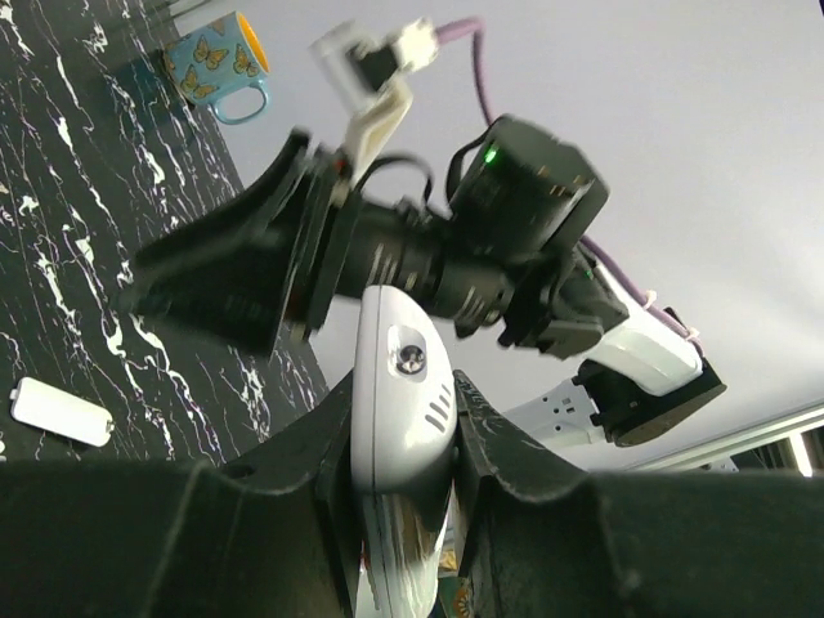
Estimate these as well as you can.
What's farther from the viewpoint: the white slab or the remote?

white slab

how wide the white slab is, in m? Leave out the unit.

0.026

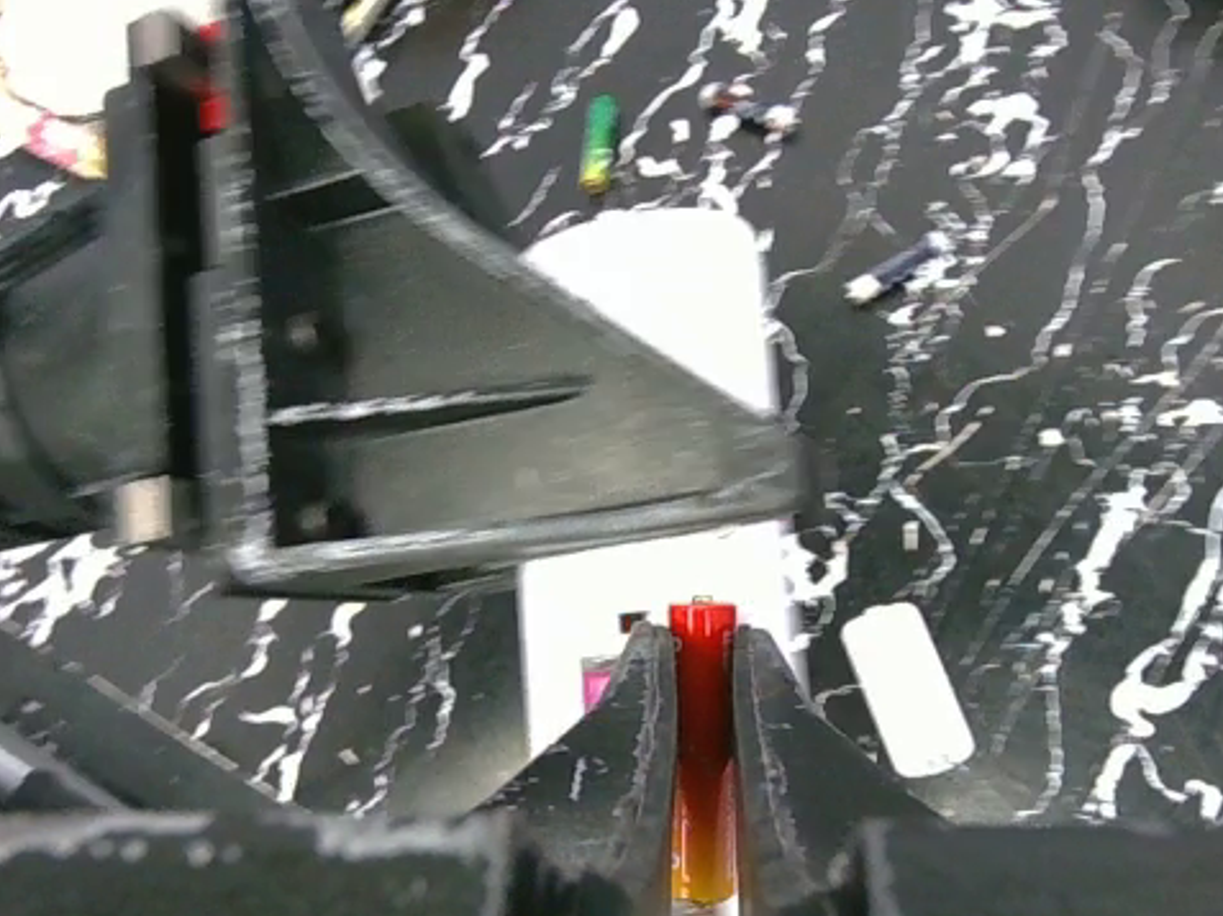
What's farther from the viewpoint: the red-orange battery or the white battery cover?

white battery cover

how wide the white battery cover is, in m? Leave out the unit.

0.031

